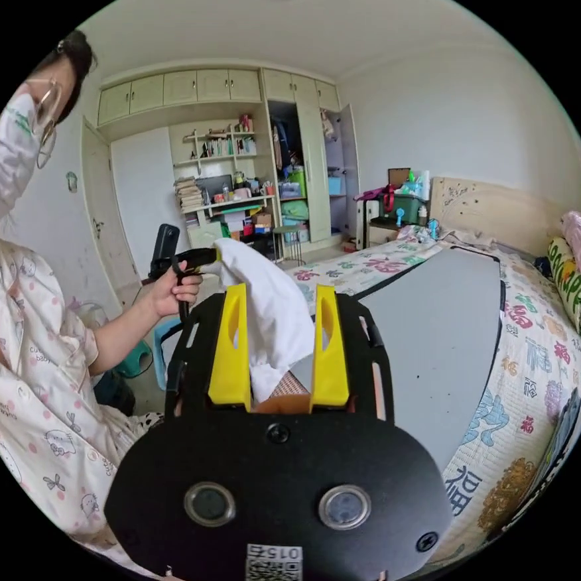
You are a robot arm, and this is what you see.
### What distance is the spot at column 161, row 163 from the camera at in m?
~2.78 m

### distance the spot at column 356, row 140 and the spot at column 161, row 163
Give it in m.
~4.32 m

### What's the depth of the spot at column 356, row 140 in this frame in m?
~3.41 m

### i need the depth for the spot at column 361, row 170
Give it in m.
~3.71 m

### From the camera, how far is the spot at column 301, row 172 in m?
~3.63 m

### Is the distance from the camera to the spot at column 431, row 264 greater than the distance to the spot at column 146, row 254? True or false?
false

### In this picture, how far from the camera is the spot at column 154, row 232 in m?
~3.21 m

